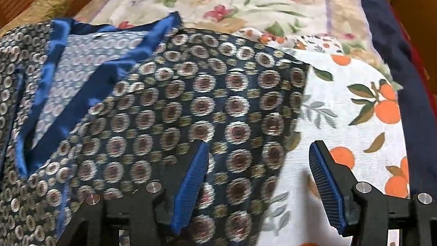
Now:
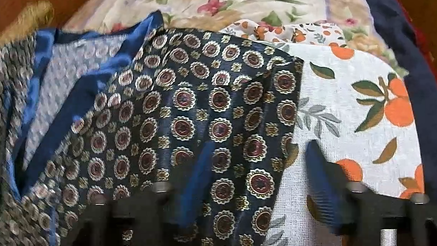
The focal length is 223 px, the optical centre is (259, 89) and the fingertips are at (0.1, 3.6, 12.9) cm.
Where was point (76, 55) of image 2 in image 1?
[94, 45]
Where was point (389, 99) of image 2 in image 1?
[379, 101]
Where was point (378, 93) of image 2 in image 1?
[370, 95]
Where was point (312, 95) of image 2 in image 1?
[314, 93]
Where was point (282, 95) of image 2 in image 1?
[294, 88]
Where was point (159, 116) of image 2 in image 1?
[182, 100]
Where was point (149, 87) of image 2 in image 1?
[171, 77]
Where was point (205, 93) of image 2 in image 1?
[223, 84]
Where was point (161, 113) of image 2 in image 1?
[183, 97]
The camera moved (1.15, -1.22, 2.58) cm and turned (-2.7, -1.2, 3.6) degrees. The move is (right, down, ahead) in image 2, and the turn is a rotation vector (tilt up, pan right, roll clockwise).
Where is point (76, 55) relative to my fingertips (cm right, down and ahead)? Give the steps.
Match in image 1: (94, 45)
Lens distortion: too large to triangulate
Estimated depth ≈ 19.9 cm
Right of the camera ≈ -22.2 cm
Down from the camera ≈ -4.2 cm
From the fingertips = (right, down, depth) − fingertips = (-22.2, -4.2, 19.9) − (0.1, 3.6, 12.9) = (-22.3, -7.8, 7.0) cm
Between the fingers? no
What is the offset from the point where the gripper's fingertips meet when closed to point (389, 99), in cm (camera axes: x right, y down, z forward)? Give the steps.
Match in image 1: (379, 101)
Lens distortion: too large to triangulate
Estimated depth ≈ 14.2 cm
Right of the camera ≈ 9.6 cm
Down from the camera ≈ 0.7 cm
From the fingertips = (right, down, depth) − fingertips = (9.6, 0.7, 14.2) − (0.1, 3.6, 12.9) = (9.5, -2.9, 1.3) cm
Between the fingers? no
